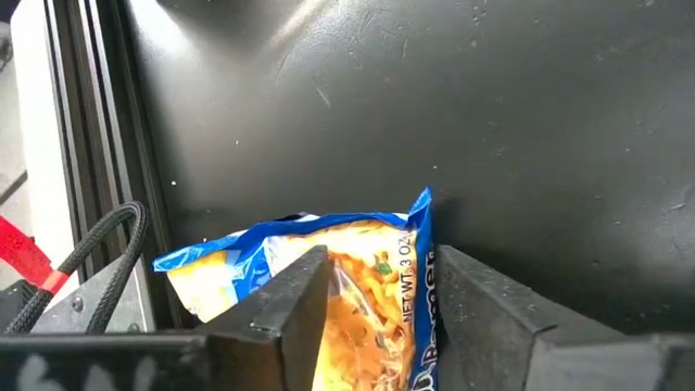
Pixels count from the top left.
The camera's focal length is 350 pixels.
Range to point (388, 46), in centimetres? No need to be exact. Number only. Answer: 14
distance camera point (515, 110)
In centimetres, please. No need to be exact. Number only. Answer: 11
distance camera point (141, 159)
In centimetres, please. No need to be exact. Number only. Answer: 21
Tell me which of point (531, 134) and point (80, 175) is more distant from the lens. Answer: point (80, 175)
